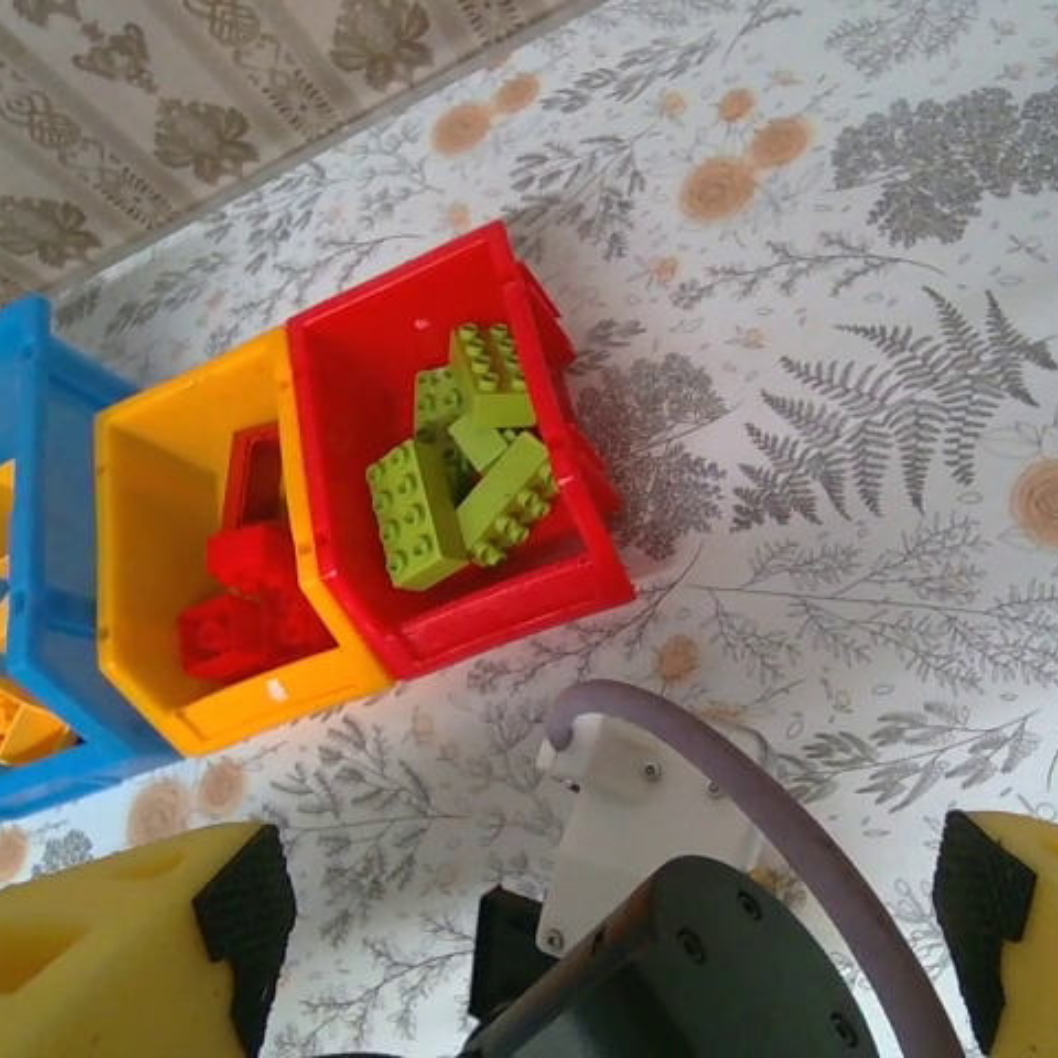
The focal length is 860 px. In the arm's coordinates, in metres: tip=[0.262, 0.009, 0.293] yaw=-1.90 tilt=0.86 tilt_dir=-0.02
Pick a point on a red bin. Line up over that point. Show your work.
Red bin: at (532, 620)
Going straight down, the gripper lands at: (842, 853)
Offset right in the image ≈ -0.118 m
Offset up in the image ≈ 0.099 m
Image right, in the arm's axes = (cos(yaw), sin(yaw)) = (cos(-1.90), sin(-1.90)) = (-0.323, -0.946)
Image up, in the arm's axes = (-sin(yaw), cos(yaw)) = (0.946, -0.323)
Move = offset right × image right + offset up × image up = -0.118 × (-0.323, -0.946) + 0.099 × (0.946, -0.323) = (0.132, 0.080) m
Target = tip + move = (0.262, 0.009) + (0.132, 0.080) = (0.394, 0.089) m
Length of the move = √(0.132² + 0.080²) = 0.154 m
Lined up already (within 0.02 m)? 0.154 ≥ 0.02, so no
